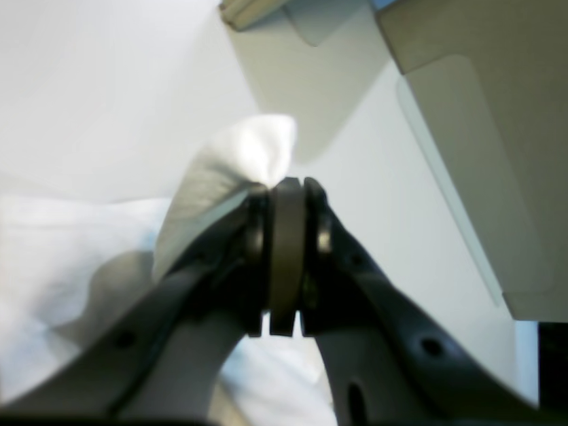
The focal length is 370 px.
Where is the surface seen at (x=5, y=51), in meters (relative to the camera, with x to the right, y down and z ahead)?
(-0.160, -0.092, 0.213)

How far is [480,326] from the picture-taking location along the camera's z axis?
0.697 meters

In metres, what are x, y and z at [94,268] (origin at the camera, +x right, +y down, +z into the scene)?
(-0.114, 0.033, 0.222)

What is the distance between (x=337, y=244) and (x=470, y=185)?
722 mm

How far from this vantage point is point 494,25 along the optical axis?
0.543 m

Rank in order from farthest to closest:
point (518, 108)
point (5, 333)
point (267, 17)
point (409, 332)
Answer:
point (518, 108), point (267, 17), point (5, 333), point (409, 332)

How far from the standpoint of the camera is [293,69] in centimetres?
41.9

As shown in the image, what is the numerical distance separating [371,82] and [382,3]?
19.1 cm

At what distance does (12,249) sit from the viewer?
0.195 meters

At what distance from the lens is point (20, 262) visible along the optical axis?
0.195 meters

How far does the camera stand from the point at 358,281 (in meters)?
0.078

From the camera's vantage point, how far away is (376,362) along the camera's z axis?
0.224 ft

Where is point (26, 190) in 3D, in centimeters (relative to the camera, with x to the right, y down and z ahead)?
(-14.3, -1.2, 20.6)

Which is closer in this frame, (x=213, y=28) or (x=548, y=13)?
(x=213, y=28)

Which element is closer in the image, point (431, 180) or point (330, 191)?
point (330, 191)

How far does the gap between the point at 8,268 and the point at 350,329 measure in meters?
0.193

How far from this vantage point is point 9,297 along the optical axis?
0.188 meters

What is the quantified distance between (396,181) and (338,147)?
0.481 feet

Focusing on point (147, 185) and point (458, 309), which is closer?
point (147, 185)

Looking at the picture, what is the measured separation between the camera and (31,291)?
19.6 cm

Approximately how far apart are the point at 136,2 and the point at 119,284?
0.698 feet

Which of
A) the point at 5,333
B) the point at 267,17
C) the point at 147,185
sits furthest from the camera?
the point at 267,17
